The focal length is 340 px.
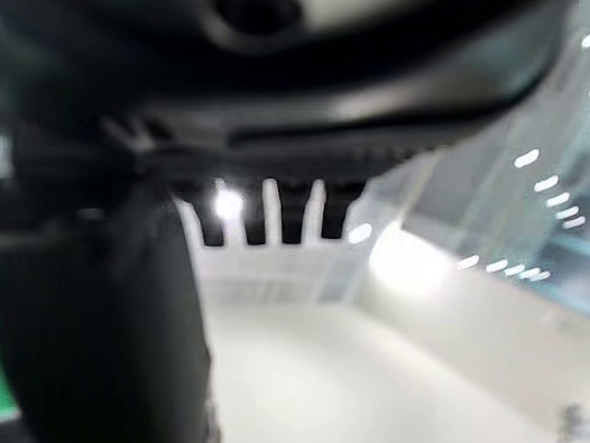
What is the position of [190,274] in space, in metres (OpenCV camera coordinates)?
(-0.023, 0.011, 0.072)

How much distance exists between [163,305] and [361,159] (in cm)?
4.9

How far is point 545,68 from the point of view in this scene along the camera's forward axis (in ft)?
0.193

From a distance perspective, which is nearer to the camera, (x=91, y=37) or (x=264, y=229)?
(x=91, y=37)

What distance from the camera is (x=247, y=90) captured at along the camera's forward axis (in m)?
0.054

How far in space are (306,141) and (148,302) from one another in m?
0.042

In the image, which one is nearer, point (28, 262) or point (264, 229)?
point (28, 262)

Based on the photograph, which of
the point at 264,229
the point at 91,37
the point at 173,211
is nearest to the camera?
the point at 91,37

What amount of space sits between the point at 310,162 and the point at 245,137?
0.016 meters

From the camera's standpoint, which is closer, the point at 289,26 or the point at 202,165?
the point at 289,26

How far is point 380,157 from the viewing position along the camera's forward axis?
0.233 feet

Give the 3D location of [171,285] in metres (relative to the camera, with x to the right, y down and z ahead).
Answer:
(-0.025, 0.013, 0.066)

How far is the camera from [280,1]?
0.047 m

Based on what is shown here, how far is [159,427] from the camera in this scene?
0.202 feet

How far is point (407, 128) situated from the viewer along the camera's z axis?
0.063 metres

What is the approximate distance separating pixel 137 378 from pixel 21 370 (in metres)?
0.017

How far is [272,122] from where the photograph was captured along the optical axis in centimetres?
6.0

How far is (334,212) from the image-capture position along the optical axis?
0.138 m

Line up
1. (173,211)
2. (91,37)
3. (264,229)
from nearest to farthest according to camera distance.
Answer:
1. (91,37)
2. (173,211)
3. (264,229)

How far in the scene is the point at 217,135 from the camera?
0.062 m

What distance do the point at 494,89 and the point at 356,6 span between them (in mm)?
27

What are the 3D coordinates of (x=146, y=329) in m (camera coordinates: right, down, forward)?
(-0.027, 0.019, 0.059)

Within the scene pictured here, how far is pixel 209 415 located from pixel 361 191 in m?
0.084
